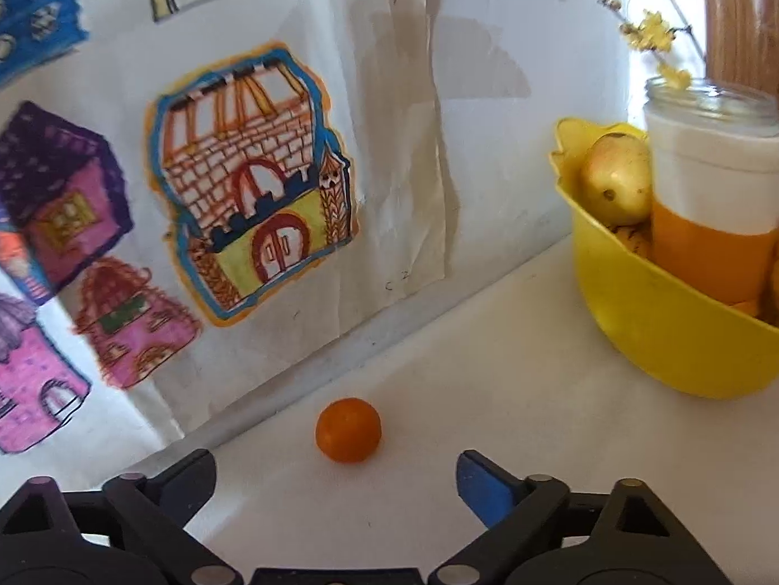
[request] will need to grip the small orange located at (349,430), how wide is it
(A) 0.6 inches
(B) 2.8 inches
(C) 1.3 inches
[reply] (C) 1.3 inches
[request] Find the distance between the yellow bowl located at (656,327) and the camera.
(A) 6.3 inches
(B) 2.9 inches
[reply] (A) 6.3 inches
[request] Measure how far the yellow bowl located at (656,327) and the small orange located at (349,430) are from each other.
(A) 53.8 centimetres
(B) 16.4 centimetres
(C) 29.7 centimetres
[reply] (B) 16.4 centimetres
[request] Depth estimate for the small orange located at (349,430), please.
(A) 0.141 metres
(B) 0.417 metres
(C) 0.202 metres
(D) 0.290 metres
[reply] (C) 0.202 metres
